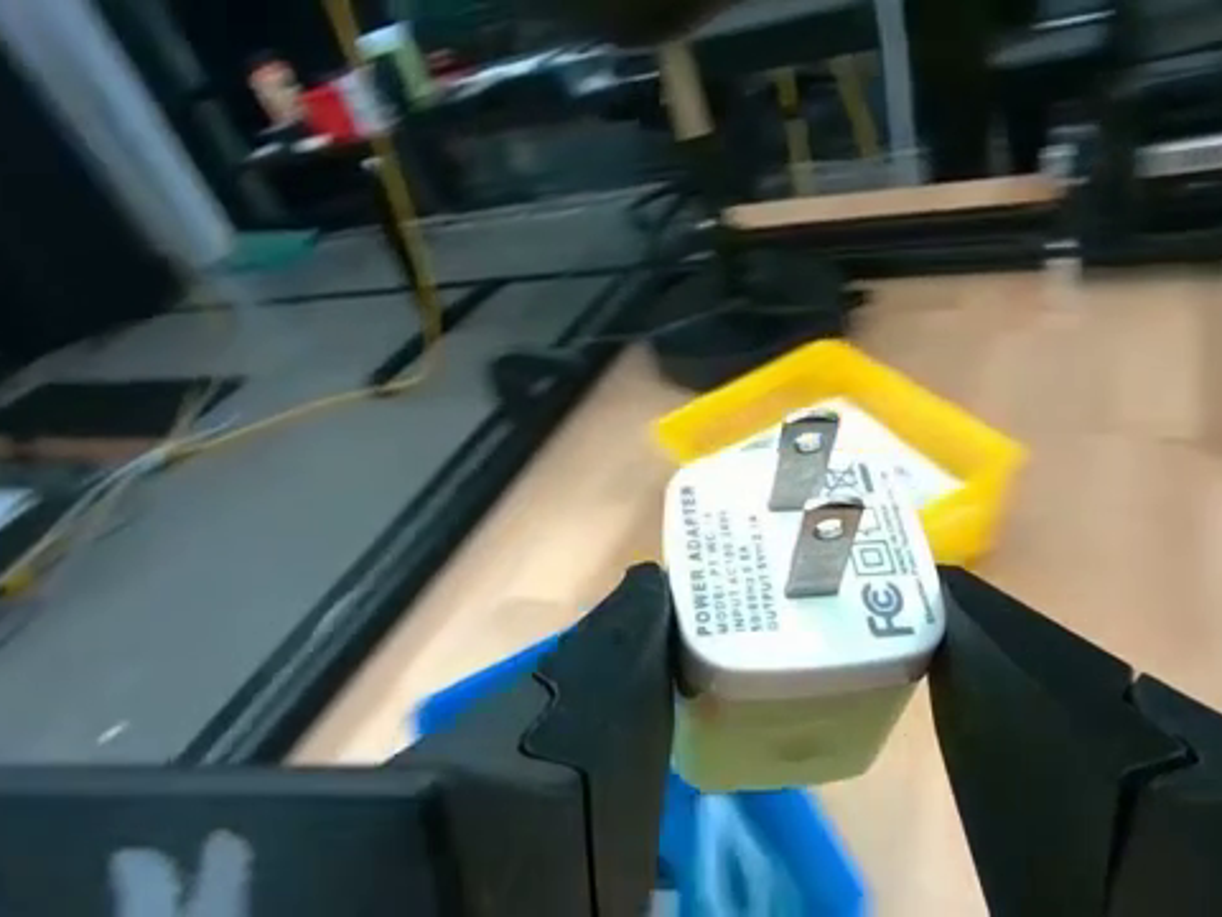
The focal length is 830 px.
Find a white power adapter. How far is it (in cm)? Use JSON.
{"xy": [798, 556], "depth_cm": 9.3}
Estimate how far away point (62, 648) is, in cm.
211.0
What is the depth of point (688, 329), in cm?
57.9
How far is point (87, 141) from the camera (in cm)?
417.2
